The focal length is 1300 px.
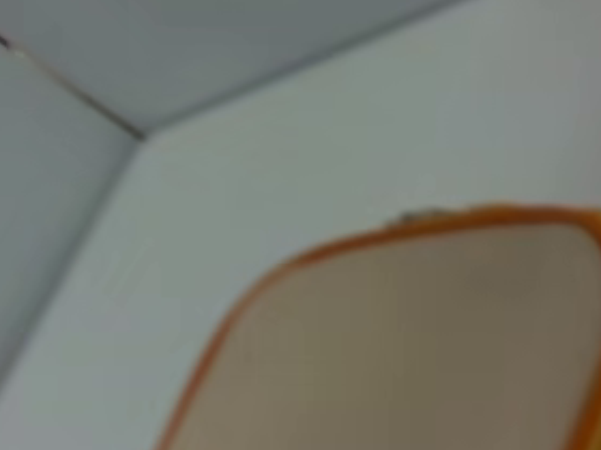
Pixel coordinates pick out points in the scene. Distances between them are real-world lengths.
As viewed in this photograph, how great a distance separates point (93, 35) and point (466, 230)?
1.767ft

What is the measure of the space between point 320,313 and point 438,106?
238 millimetres

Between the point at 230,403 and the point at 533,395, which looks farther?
the point at 230,403

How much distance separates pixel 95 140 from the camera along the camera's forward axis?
0.93 meters

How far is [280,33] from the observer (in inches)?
29.19

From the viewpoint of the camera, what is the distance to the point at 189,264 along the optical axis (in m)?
0.72

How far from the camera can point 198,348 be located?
25.51 inches

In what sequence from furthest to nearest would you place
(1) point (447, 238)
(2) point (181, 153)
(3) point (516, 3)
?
1. (2) point (181, 153)
2. (3) point (516, 3)
3. (1) point (447, 238)

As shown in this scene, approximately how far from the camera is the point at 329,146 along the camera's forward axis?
2.173 feet

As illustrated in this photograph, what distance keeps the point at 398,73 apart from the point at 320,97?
73 mm

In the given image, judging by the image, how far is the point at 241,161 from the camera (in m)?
0.75

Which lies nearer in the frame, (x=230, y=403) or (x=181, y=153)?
(x=230, y=403)

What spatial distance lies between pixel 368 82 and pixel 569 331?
39.6 cm

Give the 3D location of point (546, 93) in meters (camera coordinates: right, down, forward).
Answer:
(0.096, -0.052, 0.522)

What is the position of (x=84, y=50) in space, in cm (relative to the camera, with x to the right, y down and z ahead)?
(-14.5, -11.8, 86.1)

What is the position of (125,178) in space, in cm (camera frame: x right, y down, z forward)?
(-12.5, -3.3, 92.3)

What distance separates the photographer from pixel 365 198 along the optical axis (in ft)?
1.96

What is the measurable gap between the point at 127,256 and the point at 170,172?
67 mm

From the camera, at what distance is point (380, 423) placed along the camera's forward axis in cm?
32.2

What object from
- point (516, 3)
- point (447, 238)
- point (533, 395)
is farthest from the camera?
point (516, 3)

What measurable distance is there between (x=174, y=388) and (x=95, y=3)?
27.5cm

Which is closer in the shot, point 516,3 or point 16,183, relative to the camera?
point 516,3

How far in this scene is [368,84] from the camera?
671mm
